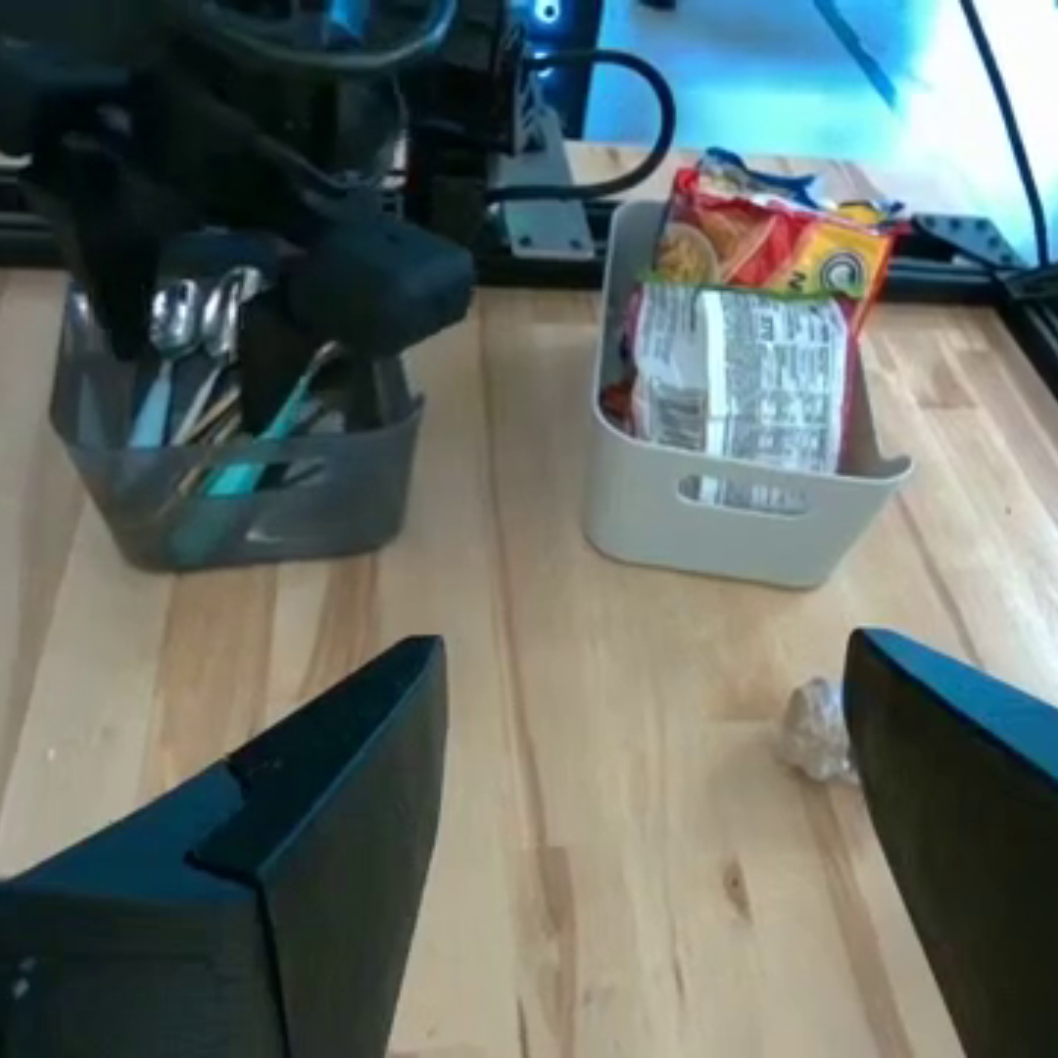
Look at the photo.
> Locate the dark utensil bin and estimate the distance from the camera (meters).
[318, 483], 0.381 m
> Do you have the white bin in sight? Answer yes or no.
yes
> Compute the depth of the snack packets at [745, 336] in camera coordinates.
0.427 m
